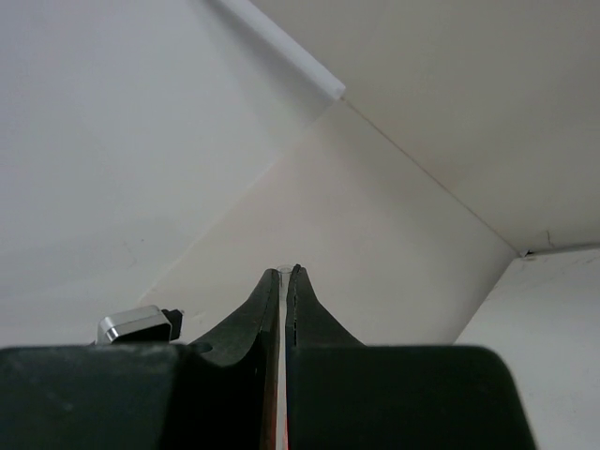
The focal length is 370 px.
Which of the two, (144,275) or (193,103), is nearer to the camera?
(144,275)

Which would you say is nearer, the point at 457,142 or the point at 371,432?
the point at 371,432

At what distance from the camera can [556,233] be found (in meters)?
0.736

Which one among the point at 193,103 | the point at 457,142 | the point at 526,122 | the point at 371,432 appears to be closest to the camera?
the point at 371,432

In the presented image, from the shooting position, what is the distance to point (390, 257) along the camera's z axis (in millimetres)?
837

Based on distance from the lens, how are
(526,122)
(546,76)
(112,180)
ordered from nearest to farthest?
(546,76) < (526,122) < (112,180)

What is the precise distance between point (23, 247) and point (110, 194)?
197mm

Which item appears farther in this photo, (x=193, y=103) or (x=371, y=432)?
(x=193, y=103)

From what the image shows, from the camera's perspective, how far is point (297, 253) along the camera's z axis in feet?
2.664

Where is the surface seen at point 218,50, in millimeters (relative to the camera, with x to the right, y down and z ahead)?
(-202, -432, 896)

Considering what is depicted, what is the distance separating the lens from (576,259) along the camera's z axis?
665 mm

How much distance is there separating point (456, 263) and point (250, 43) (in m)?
0.727

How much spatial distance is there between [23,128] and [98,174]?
191 mm

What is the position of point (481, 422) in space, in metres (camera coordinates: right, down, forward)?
(0.014, 0.015, 0.029)

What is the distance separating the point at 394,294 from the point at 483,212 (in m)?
0.287

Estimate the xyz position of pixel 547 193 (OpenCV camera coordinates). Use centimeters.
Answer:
(45.1, -6.2, 67.1)

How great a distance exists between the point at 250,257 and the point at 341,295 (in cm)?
21.4

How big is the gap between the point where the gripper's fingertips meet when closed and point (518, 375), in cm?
58.4

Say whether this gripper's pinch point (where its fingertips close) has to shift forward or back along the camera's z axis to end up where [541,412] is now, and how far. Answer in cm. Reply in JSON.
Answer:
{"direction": "forward", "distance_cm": 34.3}

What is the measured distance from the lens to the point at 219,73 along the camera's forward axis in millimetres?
886

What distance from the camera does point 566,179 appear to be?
0.618 m

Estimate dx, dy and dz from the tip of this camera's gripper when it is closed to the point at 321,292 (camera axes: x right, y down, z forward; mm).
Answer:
(47, 120, 652)

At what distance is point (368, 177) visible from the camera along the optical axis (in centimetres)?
86.9

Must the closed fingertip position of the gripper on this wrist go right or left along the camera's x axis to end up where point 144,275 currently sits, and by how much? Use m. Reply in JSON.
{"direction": "left", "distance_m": 0.325}

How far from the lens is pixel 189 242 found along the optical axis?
0.800 meters

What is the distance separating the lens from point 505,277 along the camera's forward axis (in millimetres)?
809

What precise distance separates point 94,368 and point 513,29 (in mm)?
620
